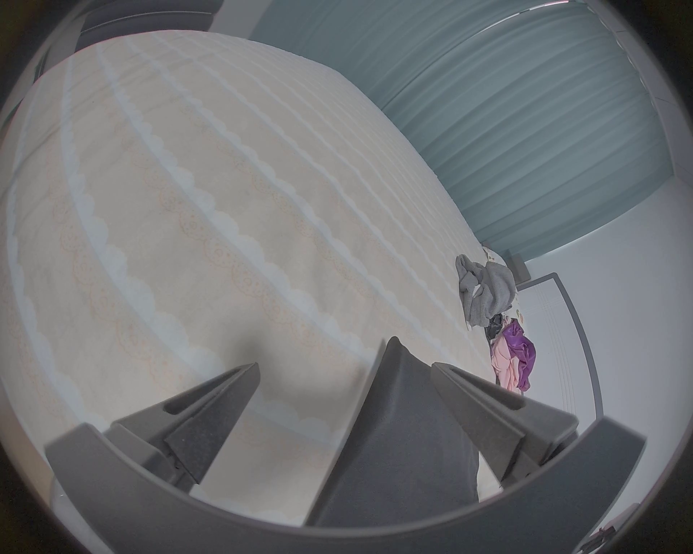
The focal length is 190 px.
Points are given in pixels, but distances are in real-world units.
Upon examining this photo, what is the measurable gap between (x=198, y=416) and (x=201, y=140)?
0.714 ft

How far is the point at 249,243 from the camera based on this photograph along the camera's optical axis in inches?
5.19

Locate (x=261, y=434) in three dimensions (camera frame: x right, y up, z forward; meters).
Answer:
(-0.053, -0.098, 0.089)

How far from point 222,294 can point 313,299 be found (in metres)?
0.069

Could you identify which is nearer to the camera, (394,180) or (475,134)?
(394,180)

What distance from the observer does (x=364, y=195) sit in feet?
0.880

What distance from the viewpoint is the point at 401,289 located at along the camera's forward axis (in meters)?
0.238

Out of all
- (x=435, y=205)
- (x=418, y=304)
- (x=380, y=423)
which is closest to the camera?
(x=380, y=423)

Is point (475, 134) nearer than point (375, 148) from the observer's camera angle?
No

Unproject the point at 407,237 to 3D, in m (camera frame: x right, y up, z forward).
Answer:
(0.105, 0.068, 0.308)

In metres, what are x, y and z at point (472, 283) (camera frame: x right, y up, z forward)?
(0.304, -0.015, 0.398)

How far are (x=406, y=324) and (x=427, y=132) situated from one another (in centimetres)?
146.4

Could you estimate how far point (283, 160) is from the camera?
0.610 ft

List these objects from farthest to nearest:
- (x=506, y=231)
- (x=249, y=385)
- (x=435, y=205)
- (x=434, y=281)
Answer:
(x=506, y=231) > (x=435, y=205) > (x=434, y=281) > (x=249, y=385)

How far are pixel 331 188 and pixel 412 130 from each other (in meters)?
1.381

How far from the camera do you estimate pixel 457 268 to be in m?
0.448

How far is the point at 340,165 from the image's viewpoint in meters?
0.260

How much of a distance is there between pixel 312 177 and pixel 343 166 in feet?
0.274

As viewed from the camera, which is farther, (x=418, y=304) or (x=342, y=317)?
(x=418, y=304)

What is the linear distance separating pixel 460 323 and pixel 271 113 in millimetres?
490

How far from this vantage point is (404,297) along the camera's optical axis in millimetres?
238

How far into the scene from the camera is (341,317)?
16.4 cm

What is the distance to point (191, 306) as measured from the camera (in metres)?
0.093
